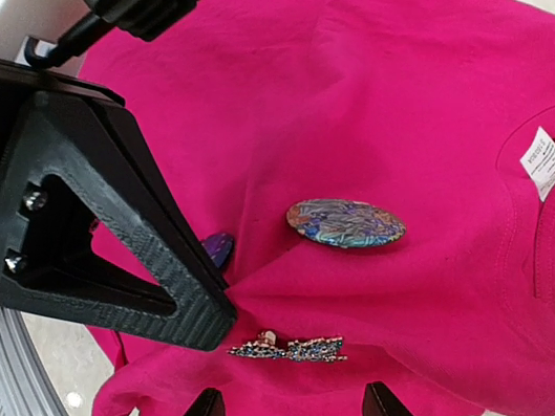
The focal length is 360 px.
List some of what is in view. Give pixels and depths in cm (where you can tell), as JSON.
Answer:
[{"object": "round flower-painted badge", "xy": [346, 223], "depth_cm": 11.9}, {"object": "garment", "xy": [420, 90], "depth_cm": 22.3}, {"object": "white neck label", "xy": [543, 160], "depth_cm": 16.3}, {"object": "dark blue badge", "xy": [218, 248]}, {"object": "narrow sparkly blue brooch", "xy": [289, 350], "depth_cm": 10.8}]

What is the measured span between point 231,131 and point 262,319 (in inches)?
8.01

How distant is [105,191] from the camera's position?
0.080 metres

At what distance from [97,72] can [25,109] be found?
1.420 feet

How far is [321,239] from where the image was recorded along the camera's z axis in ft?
0.360

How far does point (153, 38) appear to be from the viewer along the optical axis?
0.330 feet

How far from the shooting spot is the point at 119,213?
81 millimetres

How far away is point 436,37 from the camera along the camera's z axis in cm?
23.0

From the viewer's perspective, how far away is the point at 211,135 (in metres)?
0.288

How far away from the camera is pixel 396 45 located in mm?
242

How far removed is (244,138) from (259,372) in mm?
190

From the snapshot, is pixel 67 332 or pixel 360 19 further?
pixel 67 332

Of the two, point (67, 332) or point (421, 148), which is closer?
point (421, 148)

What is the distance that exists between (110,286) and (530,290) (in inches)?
7.60

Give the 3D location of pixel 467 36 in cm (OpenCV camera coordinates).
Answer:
(14.0, -12.9, 22.0)

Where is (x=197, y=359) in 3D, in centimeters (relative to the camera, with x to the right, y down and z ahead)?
(-2.8, 5.2, 11.3)

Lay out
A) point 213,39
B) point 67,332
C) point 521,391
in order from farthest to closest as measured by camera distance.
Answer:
point 213,39 → point 67,332 → point 521,391

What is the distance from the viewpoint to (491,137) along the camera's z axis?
190 mm
